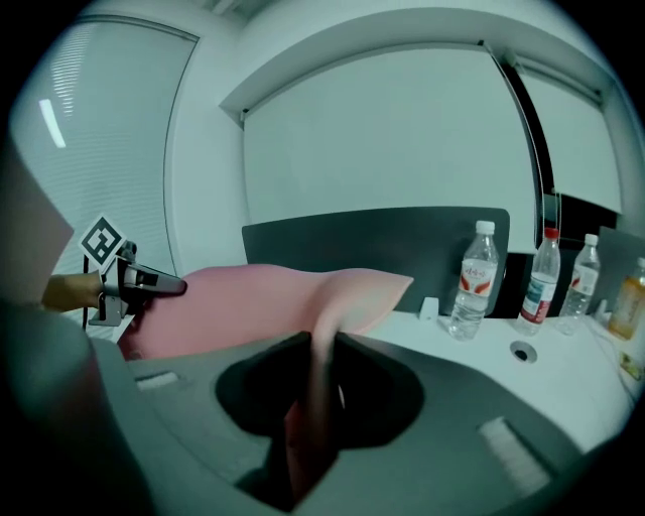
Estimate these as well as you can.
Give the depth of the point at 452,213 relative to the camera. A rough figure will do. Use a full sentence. The estimated depth of the point at 452,213 from the camera is 9 inches.
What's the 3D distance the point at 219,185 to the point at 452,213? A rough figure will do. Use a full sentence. The real-world distance between the point at 219,185 and the point at 452,213 is approximately 38 inches.
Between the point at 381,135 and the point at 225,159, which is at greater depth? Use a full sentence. Of the two, the point at 381,135 and the point at 225,159, the farther is the point at 225,159.
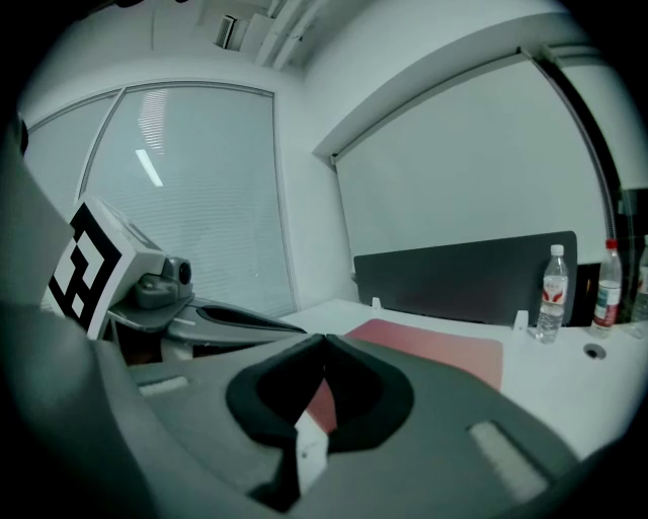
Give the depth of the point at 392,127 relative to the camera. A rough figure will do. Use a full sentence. The estimated depth of the point at 392,127 from the camera is 24 inches.
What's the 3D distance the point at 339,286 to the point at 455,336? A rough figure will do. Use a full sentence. The real-world distance between the point at 339,286 and the point at 455,336 is approximately 29 inches.
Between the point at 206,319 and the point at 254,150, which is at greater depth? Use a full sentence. Of the two, the point at 206,319 and the point at 254,150, the farther is the point at 254,150.
